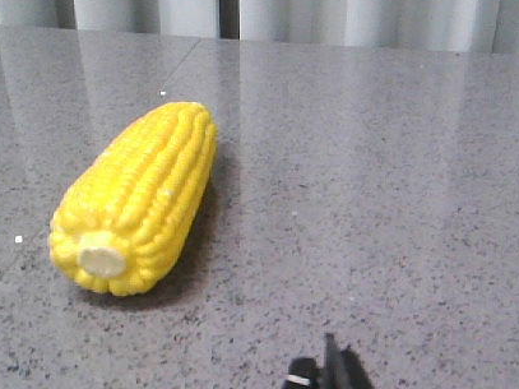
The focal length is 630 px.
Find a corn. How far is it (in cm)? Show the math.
Pixel: (123, 220)
Edge pixels: (88, 168), (192, 220)
Size in pixels = √((192 − 88)² + (220 − 168)²) = 116 px
True size ≈ 4.7 cm
Distance = focal length × true size / size in pixels = 630 × 4.7 / 116 = 25.5 cm
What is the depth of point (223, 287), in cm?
26.8
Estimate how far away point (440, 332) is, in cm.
24.8
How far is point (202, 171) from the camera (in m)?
0.30
